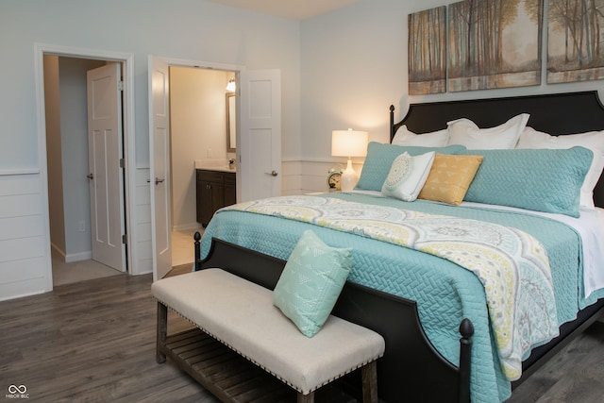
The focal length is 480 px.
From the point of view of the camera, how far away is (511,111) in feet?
11.7

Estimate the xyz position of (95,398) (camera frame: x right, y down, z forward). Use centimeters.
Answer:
(-99, 94, 229)

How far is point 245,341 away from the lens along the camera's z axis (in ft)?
6.35

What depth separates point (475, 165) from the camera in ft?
9.98

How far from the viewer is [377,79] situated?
458cm

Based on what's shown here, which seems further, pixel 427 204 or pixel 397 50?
pixel 397 50

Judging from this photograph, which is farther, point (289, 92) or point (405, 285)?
point (289, 92)

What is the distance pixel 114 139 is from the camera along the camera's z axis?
171 inches

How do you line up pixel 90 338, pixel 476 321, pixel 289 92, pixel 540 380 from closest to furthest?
pixel 476 321 < pixel 540 380 < pixel 90 338 < pixel 289 92

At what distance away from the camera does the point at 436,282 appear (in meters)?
1.83

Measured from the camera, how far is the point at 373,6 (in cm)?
455

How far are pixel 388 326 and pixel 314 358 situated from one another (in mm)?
413

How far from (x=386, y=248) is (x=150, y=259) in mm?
2963

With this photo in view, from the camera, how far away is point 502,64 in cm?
363

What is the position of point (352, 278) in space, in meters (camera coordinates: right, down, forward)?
(0.23, 0.35, 2.17)

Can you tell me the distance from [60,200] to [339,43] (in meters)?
3.23

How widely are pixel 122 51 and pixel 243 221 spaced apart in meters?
2.23

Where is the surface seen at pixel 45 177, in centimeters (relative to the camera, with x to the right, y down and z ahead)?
(-202, -19, 377)

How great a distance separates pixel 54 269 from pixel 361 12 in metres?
3.80

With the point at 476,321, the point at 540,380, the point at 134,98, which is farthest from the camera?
the point at 134,98

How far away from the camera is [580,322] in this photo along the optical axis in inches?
105

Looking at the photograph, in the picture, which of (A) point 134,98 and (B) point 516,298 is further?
(A) point 134,98

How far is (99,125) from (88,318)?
201cm
